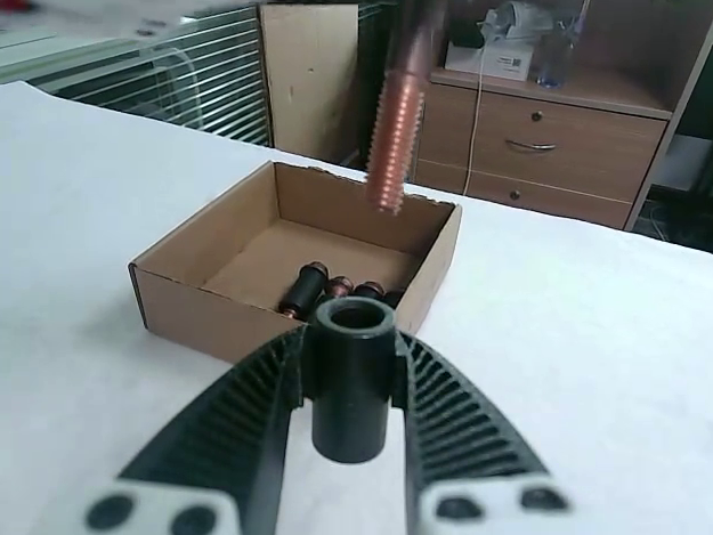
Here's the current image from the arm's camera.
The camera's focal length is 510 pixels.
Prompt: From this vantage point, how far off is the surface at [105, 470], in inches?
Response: 9.5 in.

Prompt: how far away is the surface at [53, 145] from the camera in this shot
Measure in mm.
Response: 520 mm.

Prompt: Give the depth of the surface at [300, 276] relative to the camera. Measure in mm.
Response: 331 mm.

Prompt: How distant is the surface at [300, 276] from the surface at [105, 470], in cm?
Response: 14.9 cm.

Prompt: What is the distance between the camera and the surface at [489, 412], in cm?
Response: 10.0 cm.

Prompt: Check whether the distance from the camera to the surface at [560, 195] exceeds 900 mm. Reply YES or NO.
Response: YES.

